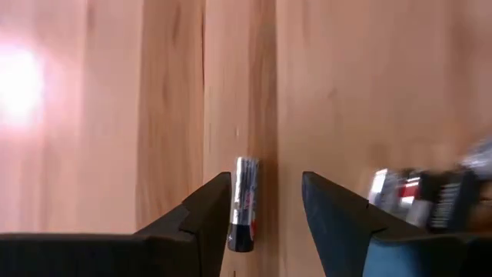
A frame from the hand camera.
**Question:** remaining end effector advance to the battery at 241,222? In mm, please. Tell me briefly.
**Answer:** 10mm or so.

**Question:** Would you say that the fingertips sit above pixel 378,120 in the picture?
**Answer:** No.

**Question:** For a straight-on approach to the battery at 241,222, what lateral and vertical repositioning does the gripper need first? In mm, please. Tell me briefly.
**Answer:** 13mm left and 29mm down in the gripper's own frame.

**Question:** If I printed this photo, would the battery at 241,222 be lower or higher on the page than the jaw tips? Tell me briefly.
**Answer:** In the photo, the battery at 241,222 appears lower than the jaw tips.

